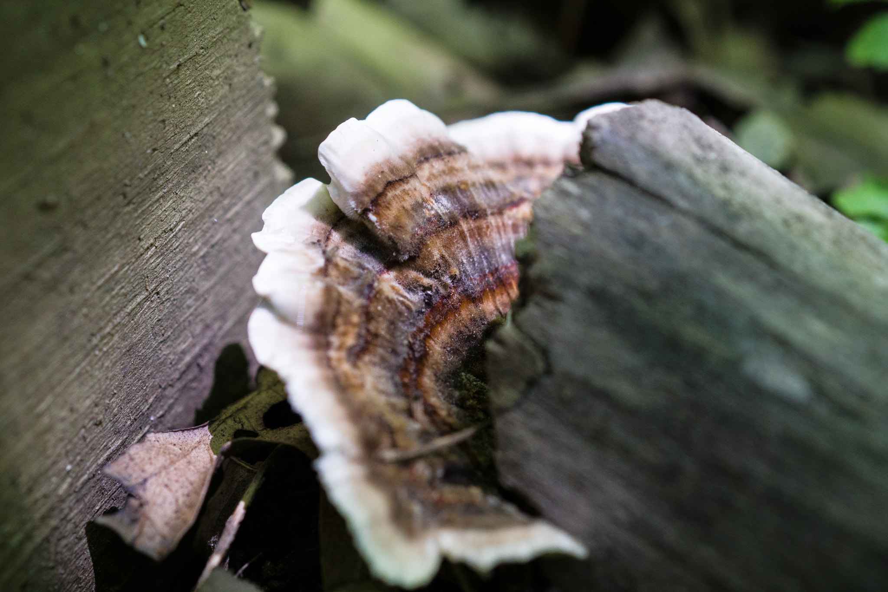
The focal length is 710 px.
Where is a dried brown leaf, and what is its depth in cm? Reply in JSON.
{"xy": [161, 488], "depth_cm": 8.5}
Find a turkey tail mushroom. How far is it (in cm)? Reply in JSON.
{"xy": [405, 324], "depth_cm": 8.7}
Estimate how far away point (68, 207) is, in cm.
7.7
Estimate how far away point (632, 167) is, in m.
0.08
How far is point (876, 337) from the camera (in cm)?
7.2
